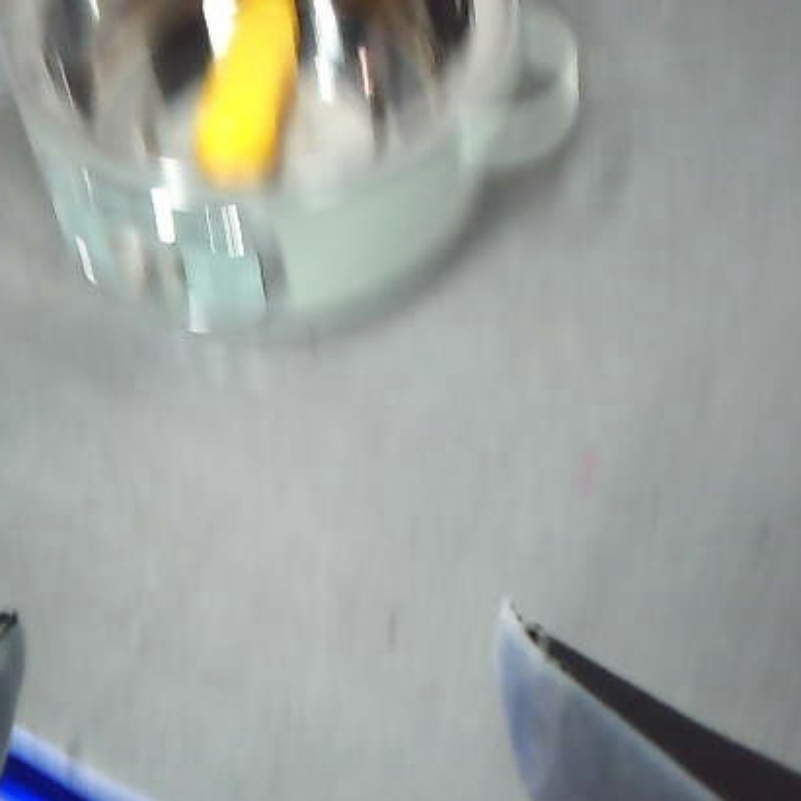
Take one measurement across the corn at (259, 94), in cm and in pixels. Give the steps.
True size ≈ 4.9 cm
Edge pixels: (204, 83), (294, 102)
Apparent size = sqrt((294 - 204)^2 + (102 - 83)^2) = 92 px
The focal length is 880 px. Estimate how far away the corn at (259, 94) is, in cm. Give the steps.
Distance from the camera = focal length * true size / apparent size = 880 * 4.9 / 92 = 46.9 cm
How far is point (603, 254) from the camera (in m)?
0.49
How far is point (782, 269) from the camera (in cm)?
48.2
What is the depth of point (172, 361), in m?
0.48
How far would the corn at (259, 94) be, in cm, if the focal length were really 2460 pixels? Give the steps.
Distance from the camera = focal length * true size / apparent size = 2460 * 4.9 / 92 = 131.0 cm
